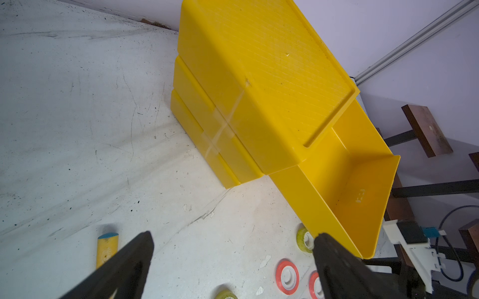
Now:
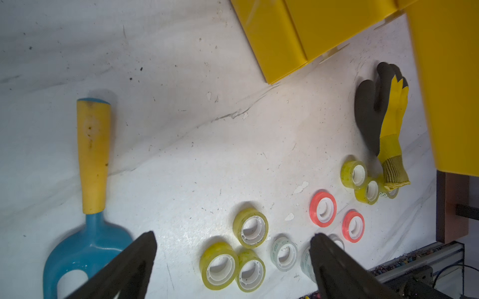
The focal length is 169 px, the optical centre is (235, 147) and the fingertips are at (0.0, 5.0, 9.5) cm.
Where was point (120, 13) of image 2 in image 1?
[126, 171]
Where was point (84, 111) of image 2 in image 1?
[102, 245]
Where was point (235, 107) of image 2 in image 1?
[204, 210]
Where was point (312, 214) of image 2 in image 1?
[278, 284]
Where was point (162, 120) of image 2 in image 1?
[152, 234]
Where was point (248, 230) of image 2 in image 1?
out of view
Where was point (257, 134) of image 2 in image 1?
[223, 226]
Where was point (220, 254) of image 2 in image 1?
out of view
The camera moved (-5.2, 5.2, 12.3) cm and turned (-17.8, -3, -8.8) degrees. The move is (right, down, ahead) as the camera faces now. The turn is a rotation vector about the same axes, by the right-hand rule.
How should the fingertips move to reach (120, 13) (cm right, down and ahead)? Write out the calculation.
Match in image 1: (126, 171)
Lens distortion: small, but non-square pixels can throw off triangulation
Depth ≈ 18.2 cm
Right of the camera ≈ -12.5 cm
Down from the camera ≈ -13.6 cm
Offset = (right, down, depth) - fingertips = (-12.5, -13.6, 18.2) - (0.0, 5.0, 9.5) = (-12.5, -18.6, 8.7) cm
If I closed now, would that point be between the fingertips? no
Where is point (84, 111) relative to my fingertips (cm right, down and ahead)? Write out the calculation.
Match in image 1: (102, 245)
Lens distortion: small, but non-square pixels can throw off triangulation
Depth ≈ 15.1 cm
Right of the camera ≈ -13.6 cm
Down from the camera ≈ -3.0 cm
Offset = (right, down, depth) - fingertips = (-13.6, -3.0, 15.1) - (0.0, 5.0, 9.5) = (-13.6, -8.0, 5.6) cm
If I closed now, would that point be between the fingertips? no
